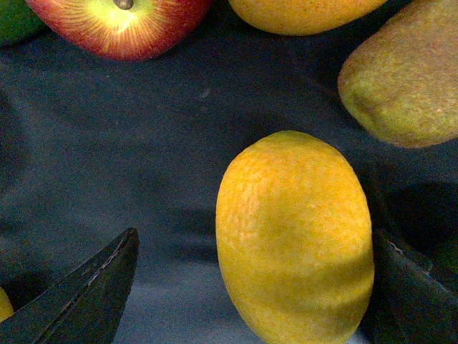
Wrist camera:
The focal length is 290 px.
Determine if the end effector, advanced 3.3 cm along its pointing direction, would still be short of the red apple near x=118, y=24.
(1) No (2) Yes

2

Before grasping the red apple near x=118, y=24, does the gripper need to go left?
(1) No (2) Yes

2

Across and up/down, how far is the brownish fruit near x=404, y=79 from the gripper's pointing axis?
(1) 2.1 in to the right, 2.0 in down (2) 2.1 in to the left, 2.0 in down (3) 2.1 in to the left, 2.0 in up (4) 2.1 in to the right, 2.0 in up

4

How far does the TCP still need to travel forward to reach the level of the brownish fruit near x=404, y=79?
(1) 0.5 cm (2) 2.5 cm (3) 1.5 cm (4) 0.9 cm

2

